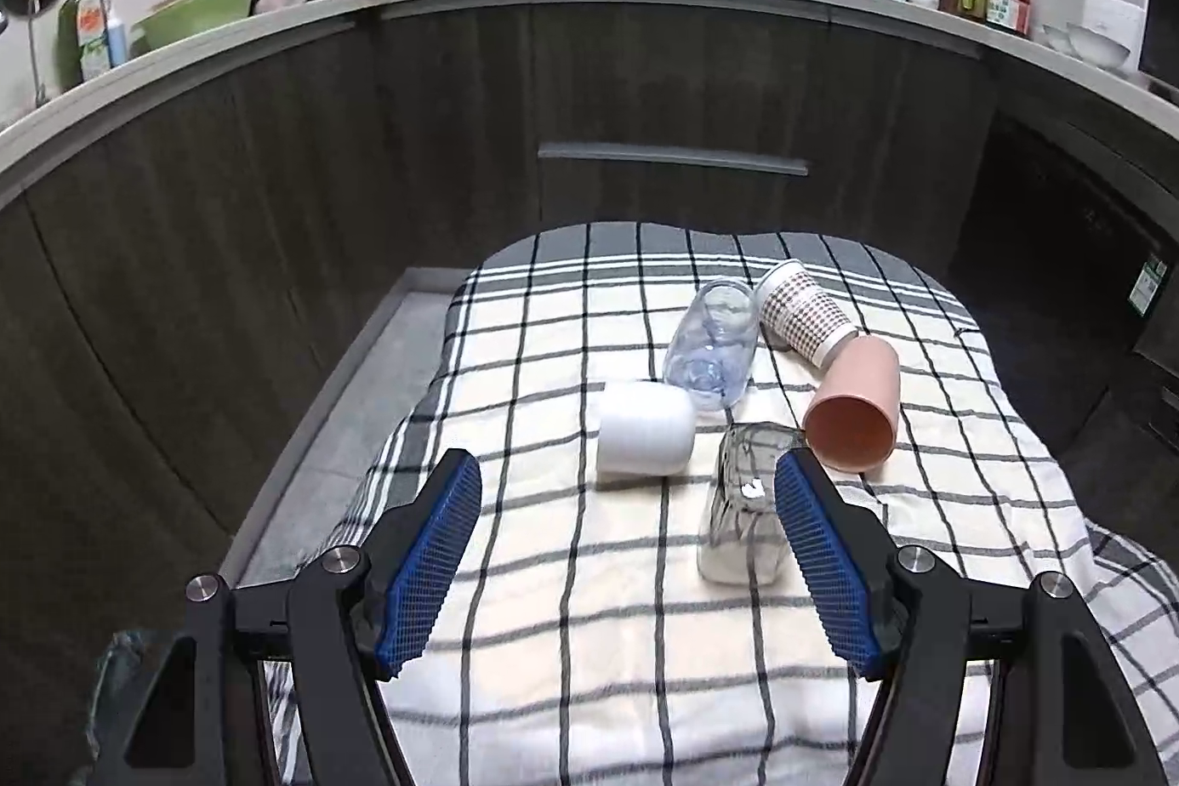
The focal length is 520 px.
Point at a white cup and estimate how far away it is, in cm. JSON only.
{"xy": [645, 432], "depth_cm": 33.7}
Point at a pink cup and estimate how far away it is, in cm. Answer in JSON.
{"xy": [856, 418], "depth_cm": 37.3}
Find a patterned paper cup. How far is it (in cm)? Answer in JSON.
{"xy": [800, 313], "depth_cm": 45.5}
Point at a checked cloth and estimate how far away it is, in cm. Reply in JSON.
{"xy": [600, 639], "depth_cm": 27.1}
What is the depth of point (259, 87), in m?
0.64
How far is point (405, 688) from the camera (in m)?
0.23
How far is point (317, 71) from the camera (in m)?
0.79
